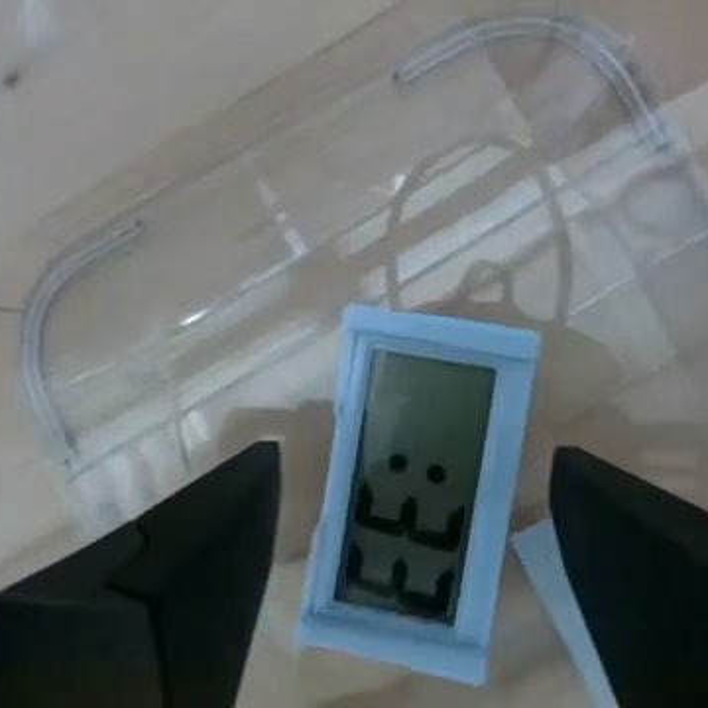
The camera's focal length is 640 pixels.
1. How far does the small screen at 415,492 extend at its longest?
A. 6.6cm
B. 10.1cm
A
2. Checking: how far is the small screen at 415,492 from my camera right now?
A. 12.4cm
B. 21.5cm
A
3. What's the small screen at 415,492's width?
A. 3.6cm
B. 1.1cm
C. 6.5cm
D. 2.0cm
A
